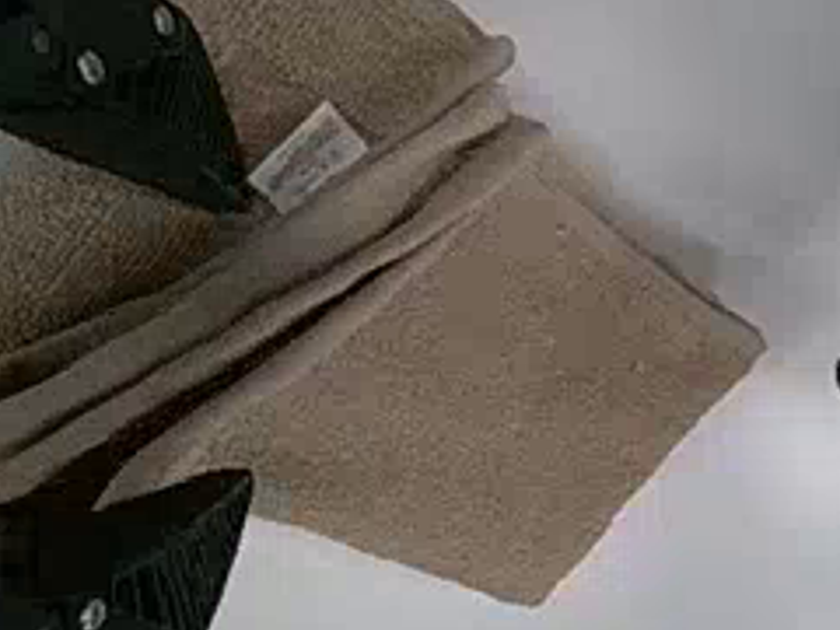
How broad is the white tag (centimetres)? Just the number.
1.7
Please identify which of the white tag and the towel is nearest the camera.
white tag
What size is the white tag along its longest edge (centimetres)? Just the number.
3.5
